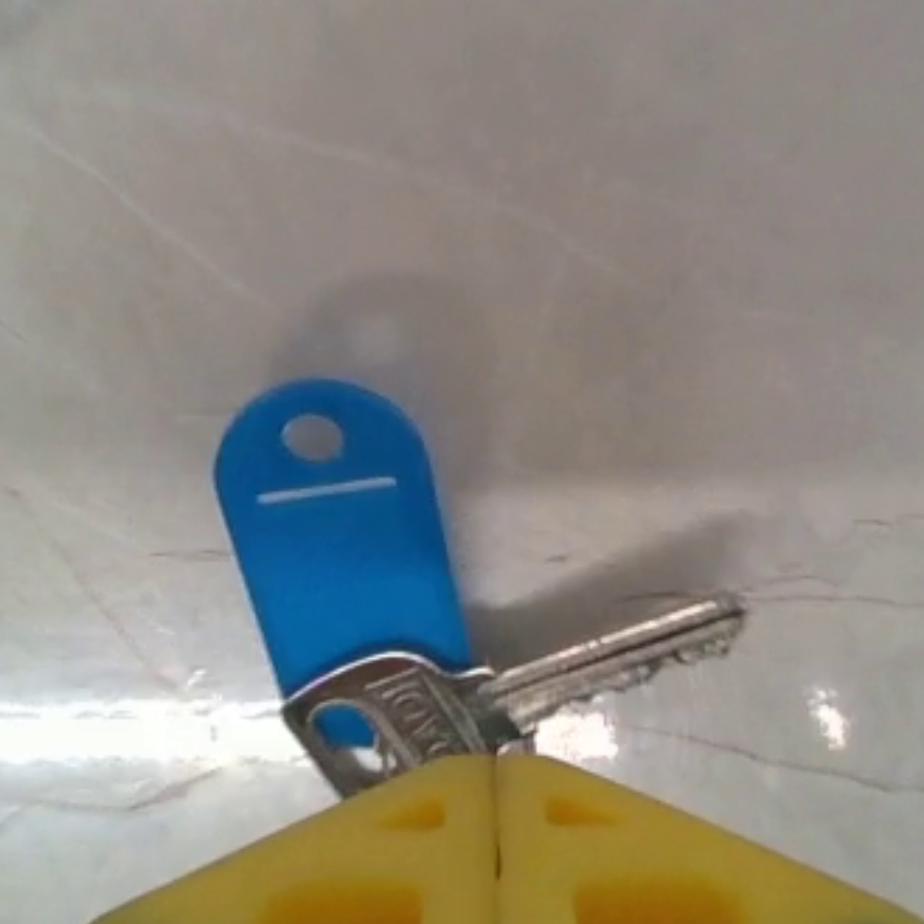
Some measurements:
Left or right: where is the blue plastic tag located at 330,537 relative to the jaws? Horizontally, the blue plastic tag located at 330,537 is offset from the gripper to the left.
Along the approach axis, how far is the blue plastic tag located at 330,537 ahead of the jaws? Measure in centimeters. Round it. Counting only the direction the gripper points, the blue plastic tag located at 330,537 is ahead of the jaw tips by 3 cm.
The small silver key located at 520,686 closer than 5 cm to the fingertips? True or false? True
